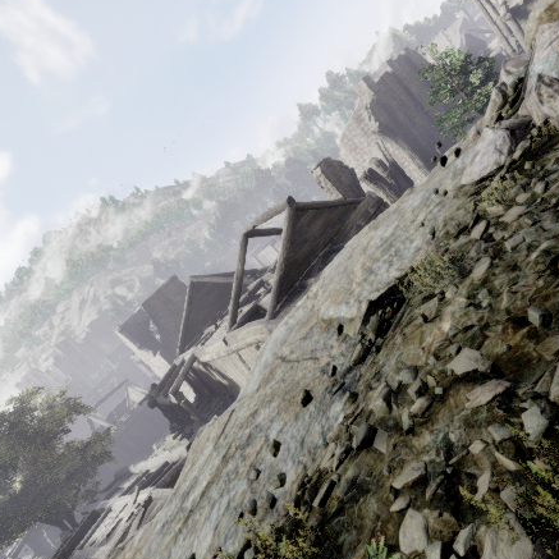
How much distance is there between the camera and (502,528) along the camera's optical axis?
1.11 metres

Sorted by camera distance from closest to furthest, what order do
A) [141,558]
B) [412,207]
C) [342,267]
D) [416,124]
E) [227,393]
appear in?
[141,558] → [412,207] → [342,267] → [227,393] → [416,124]

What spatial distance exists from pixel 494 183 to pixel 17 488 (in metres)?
27.4

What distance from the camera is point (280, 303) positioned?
16164 millimetres

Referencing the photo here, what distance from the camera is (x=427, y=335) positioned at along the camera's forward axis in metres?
2.29

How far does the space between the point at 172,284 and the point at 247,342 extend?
2205 centimetres

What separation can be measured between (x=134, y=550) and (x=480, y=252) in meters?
3.67

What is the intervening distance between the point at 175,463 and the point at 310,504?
18.9 meters

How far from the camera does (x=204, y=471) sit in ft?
11.9

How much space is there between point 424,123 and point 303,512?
39.2 meters

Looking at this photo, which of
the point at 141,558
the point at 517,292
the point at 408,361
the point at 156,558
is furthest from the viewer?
the point at 141,558

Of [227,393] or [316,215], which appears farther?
[227,393]

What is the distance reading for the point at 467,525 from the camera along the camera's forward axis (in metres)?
1.28

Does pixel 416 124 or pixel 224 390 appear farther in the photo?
pixel 416 124

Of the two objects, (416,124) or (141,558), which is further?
(416,124)

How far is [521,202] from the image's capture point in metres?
2.56

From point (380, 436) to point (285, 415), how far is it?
1389 millimetres

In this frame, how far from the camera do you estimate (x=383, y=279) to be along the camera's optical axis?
3.61 m

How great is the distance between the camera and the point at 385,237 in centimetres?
441

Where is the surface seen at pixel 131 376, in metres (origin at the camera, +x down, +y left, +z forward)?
(18.17, 28.02, 81.96)

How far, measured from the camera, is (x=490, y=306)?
200 centimetres

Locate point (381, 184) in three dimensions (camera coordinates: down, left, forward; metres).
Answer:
(-6.57, -7.08, 27.32)

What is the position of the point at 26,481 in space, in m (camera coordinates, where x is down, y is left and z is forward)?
(10.68, 13.44, 23.80)
